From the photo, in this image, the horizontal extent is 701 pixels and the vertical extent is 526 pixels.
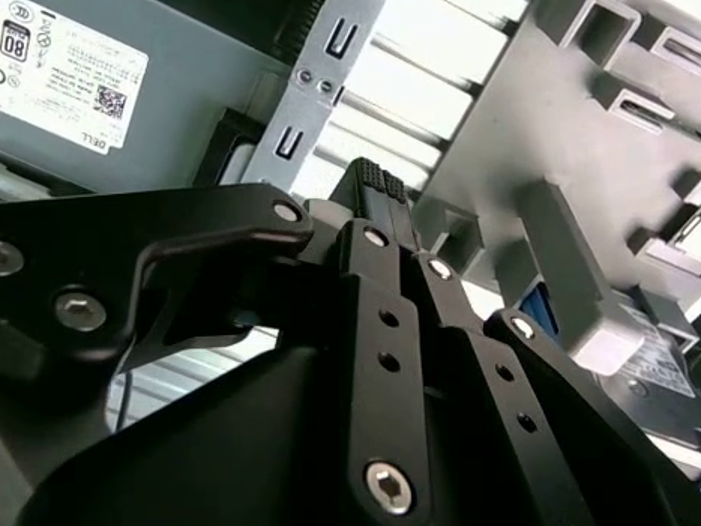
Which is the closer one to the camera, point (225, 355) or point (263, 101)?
point (263, 101)

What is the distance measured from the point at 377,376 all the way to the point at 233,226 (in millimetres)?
38

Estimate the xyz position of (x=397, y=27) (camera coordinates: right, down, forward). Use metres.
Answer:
(0.026, -0.133, 0.331)

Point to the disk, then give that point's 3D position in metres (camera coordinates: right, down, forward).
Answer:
(662,385), at (0.178, 0.070, 0.343)

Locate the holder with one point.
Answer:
(640, 47)

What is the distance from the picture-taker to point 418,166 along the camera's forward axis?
38.1 centimetres

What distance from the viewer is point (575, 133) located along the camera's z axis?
1.180 ft

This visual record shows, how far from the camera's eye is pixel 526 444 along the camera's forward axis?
0.081 m

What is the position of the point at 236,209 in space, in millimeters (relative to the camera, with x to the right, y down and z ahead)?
(-21, -10, 107)

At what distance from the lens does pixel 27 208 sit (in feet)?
0.268

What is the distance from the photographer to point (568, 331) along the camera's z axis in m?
0.284

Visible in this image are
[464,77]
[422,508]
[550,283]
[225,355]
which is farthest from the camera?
[225,355]

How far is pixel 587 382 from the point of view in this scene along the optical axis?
11.1 cm

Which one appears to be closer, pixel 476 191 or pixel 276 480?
pixel 276 480

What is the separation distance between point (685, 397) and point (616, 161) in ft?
0.474

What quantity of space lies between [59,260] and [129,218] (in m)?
0.016

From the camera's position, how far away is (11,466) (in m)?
0.063

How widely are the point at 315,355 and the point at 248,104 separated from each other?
0.130 meters

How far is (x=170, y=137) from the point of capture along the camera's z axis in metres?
0.206
